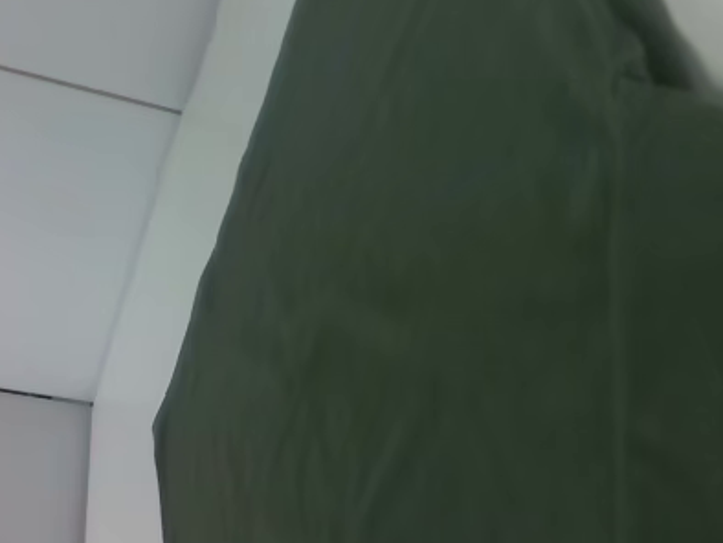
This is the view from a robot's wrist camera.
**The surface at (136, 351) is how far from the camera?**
Roughly 41 in.

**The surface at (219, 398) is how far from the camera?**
Roughly 27 in.

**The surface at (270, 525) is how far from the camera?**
Roughly 21 in.

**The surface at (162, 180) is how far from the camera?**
Roughly 42 in.

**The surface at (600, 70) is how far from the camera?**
Roughly 12 in.

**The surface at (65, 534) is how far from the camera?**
Roughly 44 in.

